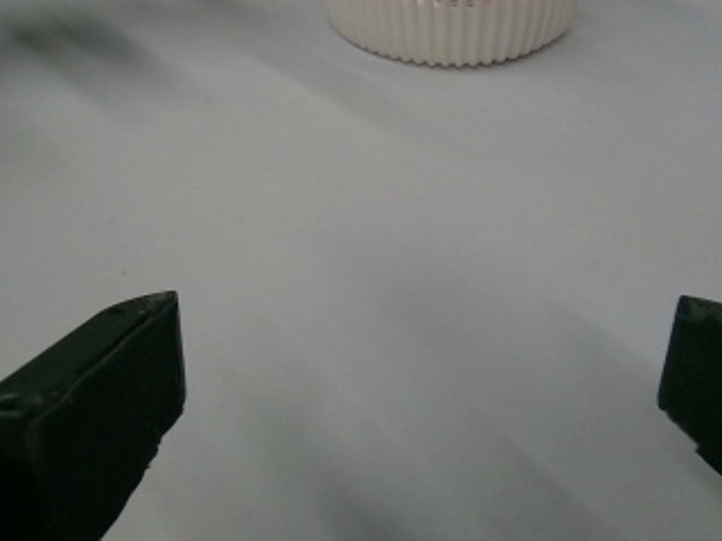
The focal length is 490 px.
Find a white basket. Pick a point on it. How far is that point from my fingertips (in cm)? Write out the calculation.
Where the fingertips would meet: at (410, 299), depth ~ 11.2 cm
White basket: at (441, 32), depth ~ 23.4 cm
Forward = object depth - fingertip depth = 23.4 - 11.2 = 12.2 cm
Right of the fingertips ~ 2.5 cm
Down from the fingertips ~ -12.1 cm
Straight-line distance = sqrt(forward**2 + right**2 + down**2) = sqrt(12.2**2 + 2.5**2 + (-12.1)**2) = 17.4 cm
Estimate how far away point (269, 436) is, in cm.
13.4
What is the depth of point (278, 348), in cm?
15.2
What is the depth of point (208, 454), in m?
0.132
